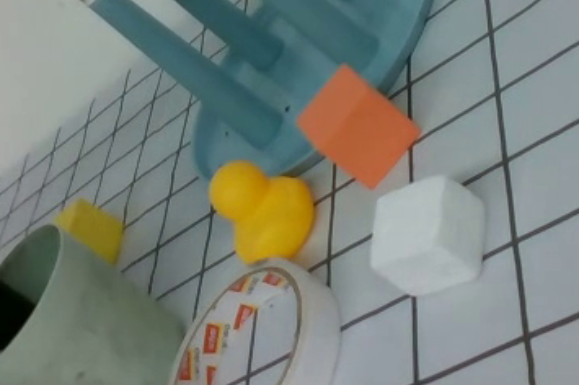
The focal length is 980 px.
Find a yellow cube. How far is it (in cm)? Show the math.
Location: (95, 227)
Edge pixels: (66, 207), (119, 245)
Size in the image = √((119 - 66)² + (245 - 207)²) = 65 px
Actual size ≈ 3.7 cm
Depth = focal length × actual size / size in the image = 980 × 3.7 / 65 = 55.8 cm
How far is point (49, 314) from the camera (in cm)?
40.6
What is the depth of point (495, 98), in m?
0.389
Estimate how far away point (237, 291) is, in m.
0.427
